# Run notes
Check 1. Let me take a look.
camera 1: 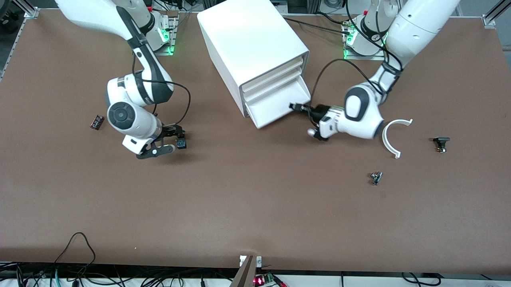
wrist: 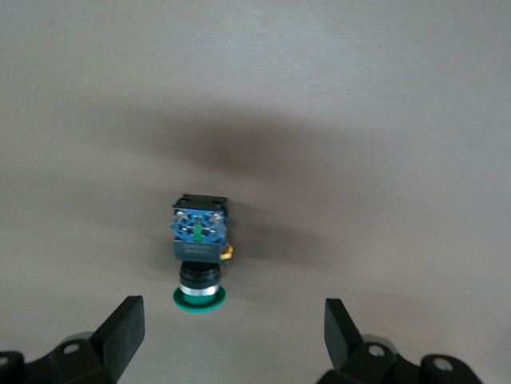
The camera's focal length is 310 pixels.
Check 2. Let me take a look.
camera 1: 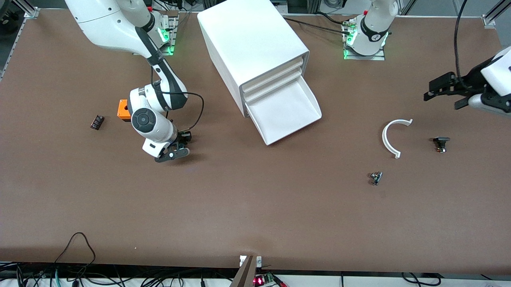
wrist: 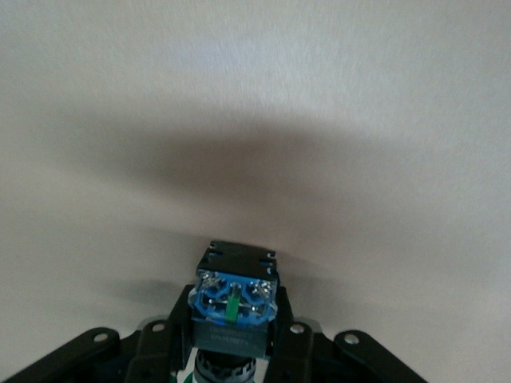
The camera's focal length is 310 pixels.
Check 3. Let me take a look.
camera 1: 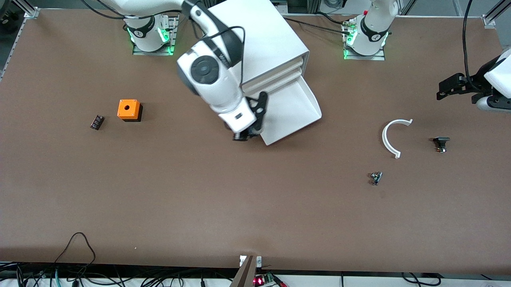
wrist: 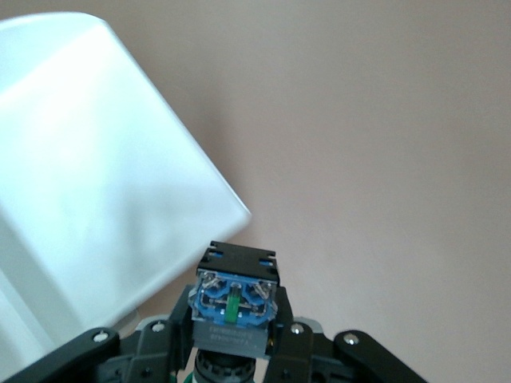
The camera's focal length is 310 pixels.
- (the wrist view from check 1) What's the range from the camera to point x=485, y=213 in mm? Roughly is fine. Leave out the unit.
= 225
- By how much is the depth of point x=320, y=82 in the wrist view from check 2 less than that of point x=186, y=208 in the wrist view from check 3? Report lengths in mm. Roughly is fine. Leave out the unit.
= 164
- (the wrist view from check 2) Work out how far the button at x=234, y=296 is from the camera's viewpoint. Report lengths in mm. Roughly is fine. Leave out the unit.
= 127
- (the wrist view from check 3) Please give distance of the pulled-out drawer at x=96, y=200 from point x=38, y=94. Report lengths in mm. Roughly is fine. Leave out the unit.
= 128
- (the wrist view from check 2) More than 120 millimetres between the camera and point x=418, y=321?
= yes
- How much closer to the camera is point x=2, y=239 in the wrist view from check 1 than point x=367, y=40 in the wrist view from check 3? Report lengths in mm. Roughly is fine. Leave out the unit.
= 154
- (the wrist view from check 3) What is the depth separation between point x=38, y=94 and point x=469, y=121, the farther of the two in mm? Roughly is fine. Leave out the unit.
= 63
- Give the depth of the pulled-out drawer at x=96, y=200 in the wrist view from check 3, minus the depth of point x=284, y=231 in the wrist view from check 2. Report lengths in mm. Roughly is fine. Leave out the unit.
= 154
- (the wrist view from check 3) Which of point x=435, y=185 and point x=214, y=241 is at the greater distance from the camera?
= point x=435, y=185
